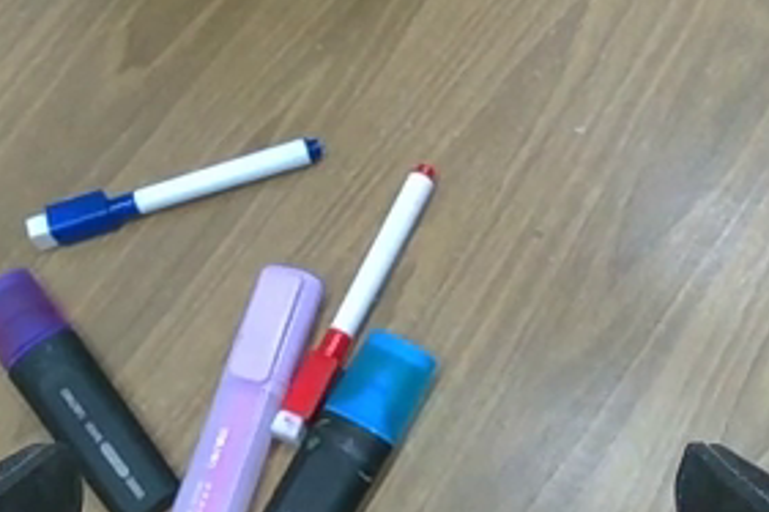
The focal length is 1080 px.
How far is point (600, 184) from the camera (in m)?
0.39
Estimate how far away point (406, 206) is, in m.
0.39
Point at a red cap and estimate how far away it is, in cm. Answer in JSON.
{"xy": [316, 379], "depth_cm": 36.0}
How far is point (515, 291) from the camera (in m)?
0.38
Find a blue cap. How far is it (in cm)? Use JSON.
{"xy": [88, 217], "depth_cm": 39.6}
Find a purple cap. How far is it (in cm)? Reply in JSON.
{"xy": [17, 316], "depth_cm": 37.8}
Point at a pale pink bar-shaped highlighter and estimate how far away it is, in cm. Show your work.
Pixel: (236, 433)
Opposite edges: (204, 422), (269, 445)
Size in pixels = √((269 - 204)² + (445 - 422)²) = 69 px
Real size ≈ 2.3 cm
Distance from the camera = focal length × real size / size in pixels = 1080 × 2.3 / 69 = 36.0 cm
